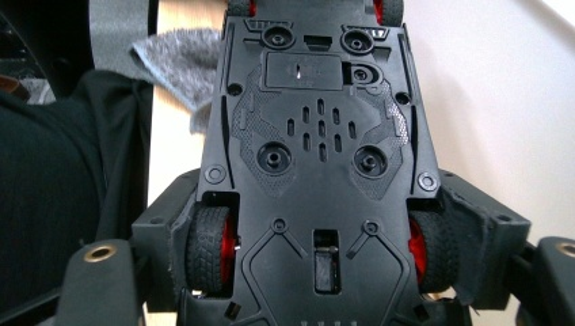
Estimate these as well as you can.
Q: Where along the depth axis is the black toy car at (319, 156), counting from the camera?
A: Approximately 83 millimetres
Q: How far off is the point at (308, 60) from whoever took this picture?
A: Approximately 95 millimetres
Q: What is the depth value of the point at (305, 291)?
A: Approximately 68 millimetres
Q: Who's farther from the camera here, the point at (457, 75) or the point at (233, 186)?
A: The point at (457, 75)
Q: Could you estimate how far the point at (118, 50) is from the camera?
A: Approximately 1184 millimetres
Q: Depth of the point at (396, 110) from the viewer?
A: Approximately 90 millimetres
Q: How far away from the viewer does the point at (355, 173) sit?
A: Approximately 81 millimetres
